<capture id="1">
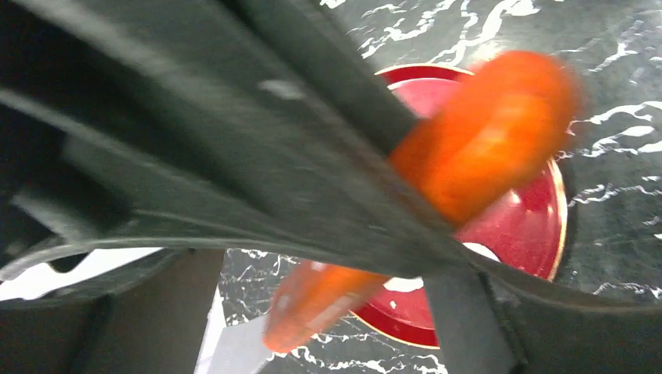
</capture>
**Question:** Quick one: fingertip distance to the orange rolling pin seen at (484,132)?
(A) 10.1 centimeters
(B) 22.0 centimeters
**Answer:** A

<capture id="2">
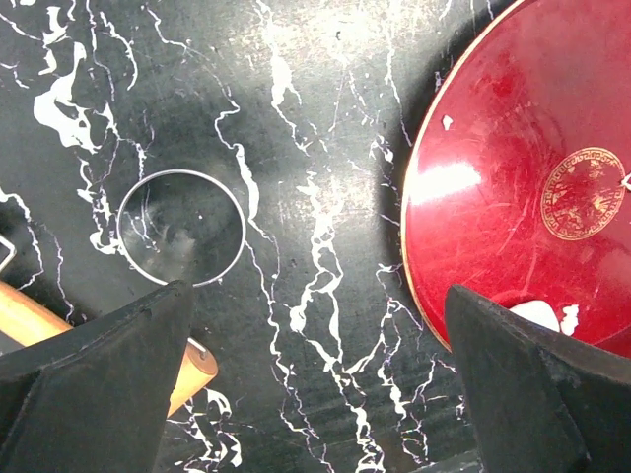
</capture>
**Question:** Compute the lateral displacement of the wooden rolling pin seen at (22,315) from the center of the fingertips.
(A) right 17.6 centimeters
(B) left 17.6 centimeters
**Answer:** B

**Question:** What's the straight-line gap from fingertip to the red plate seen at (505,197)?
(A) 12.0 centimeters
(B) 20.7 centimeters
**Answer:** B

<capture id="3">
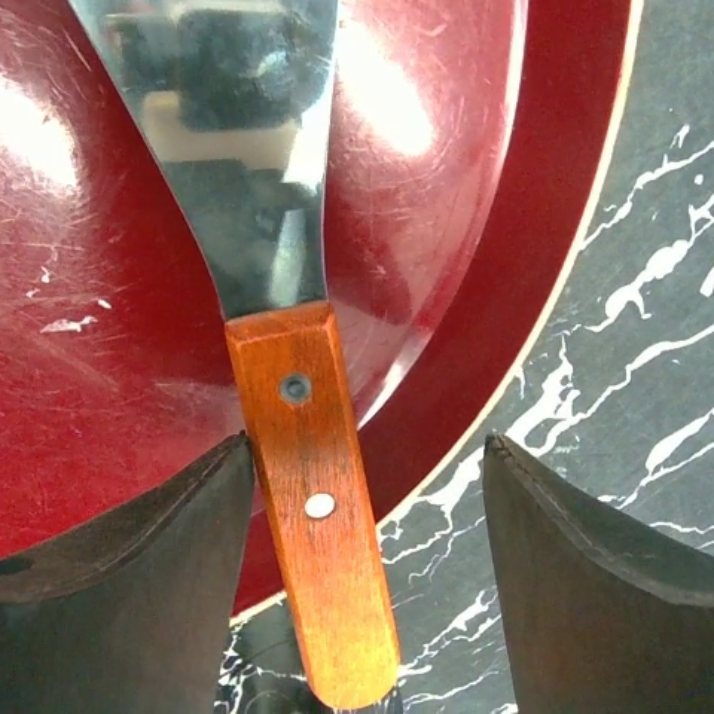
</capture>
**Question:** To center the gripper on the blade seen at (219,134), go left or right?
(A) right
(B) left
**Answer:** B

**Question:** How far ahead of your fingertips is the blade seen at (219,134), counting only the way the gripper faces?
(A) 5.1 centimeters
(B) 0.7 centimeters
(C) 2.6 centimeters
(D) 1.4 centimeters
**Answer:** C

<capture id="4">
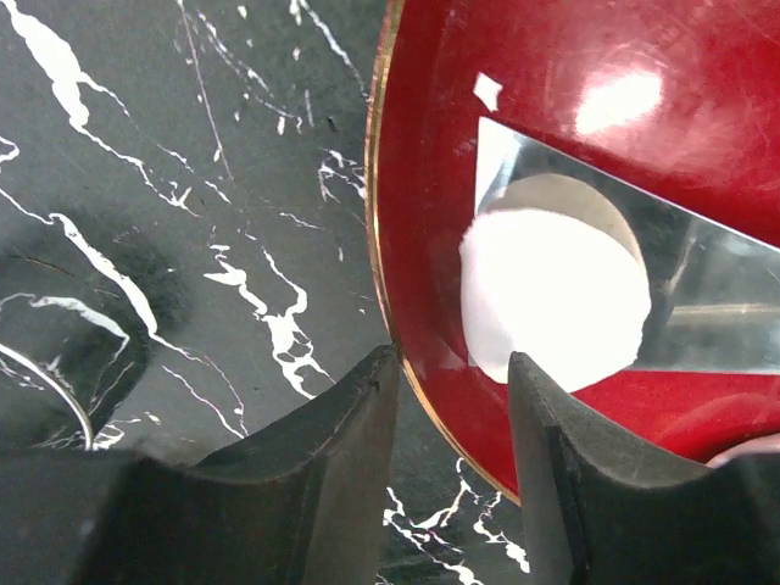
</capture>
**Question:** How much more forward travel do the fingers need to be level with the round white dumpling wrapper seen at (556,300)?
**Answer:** 0.9 centimeters

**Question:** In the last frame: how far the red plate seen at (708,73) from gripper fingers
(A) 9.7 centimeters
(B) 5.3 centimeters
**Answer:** A

